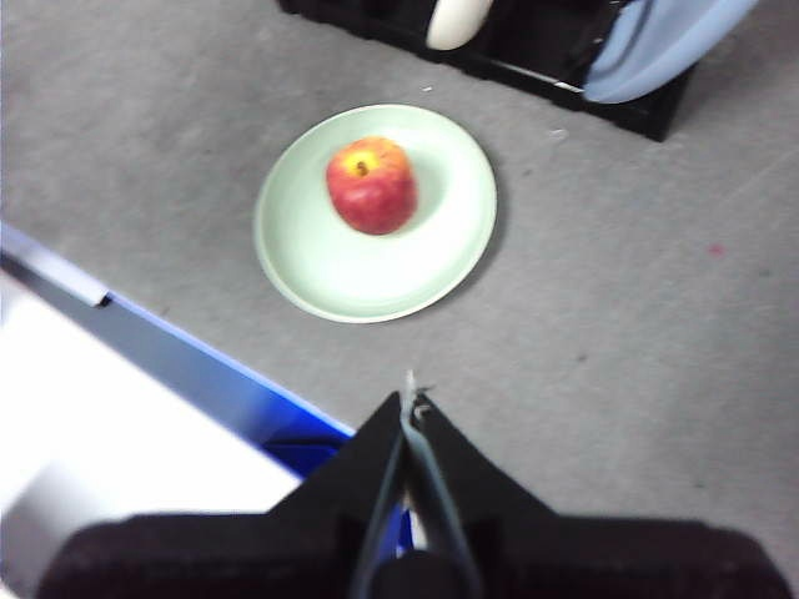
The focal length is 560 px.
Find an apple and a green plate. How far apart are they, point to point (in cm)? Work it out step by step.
Apple: at (370, 175), depth ~ 42.1 cm
Green plate: at (345, 275), depth ~ 46.8 cm
Difference across the image ~ 7.7 cm
Depth difference = 46.8 - 42.1 = 4.7 cm
Total distance = sqrt(difference across the image**2 + depth difference**2) = sqrt(7.7**2 + 4.7**2) = 9.0 cm
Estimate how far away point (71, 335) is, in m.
0.50
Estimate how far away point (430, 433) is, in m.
0.11
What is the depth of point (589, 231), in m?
0.45
